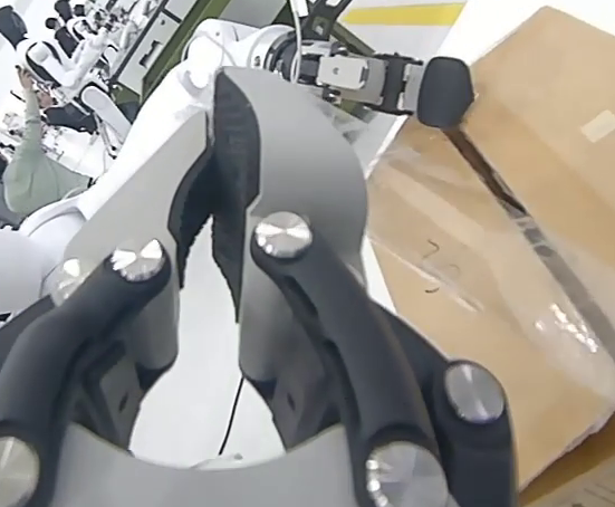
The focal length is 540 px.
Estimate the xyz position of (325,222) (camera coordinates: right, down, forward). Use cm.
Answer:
(0.3, -0.6, 9.6)

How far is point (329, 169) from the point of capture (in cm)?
9.7

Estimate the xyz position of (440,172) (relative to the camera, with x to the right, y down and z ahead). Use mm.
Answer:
(107, -67, 452)

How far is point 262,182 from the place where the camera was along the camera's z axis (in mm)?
93

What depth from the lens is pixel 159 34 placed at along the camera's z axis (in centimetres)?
185.0

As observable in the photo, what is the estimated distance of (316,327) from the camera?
0.260 feet

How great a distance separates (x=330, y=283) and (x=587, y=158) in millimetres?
334

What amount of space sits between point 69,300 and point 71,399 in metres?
0.014

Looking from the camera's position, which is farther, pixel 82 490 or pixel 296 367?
pixel 296 367

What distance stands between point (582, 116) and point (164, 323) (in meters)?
0.368

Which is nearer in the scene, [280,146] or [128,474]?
[128,474]

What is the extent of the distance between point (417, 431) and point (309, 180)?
1.71 inches

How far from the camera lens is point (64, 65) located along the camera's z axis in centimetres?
278.0

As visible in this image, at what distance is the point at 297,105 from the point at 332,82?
0.293m

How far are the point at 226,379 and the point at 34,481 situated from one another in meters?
1.980

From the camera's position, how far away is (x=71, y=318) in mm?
75

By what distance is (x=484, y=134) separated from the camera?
42.5cm

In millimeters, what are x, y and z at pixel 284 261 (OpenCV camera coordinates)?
(-4, 1, 83)

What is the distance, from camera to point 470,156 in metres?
0.439

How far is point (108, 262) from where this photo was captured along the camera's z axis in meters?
0.080
